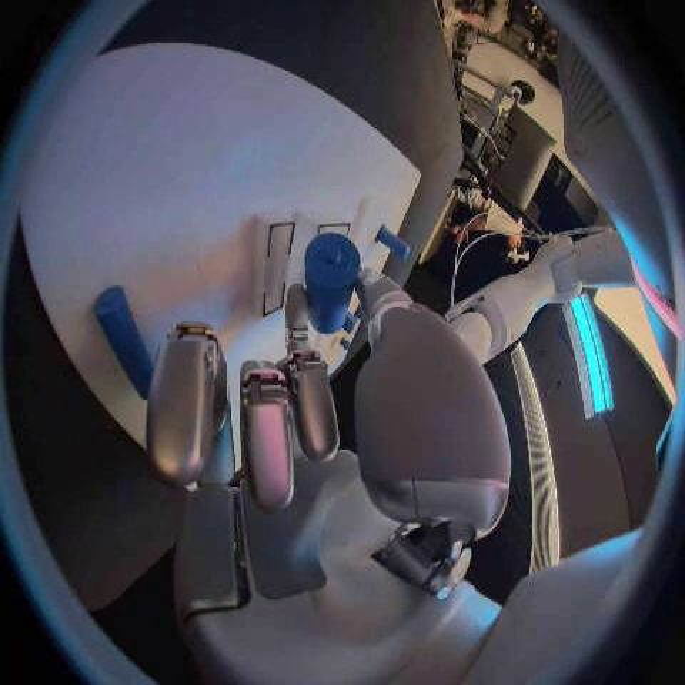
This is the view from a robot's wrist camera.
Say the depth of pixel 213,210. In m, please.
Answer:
Approx. 0.074 meters.
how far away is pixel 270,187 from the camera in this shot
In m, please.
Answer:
Approx. 0.093 meters.
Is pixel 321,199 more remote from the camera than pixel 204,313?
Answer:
Yes.
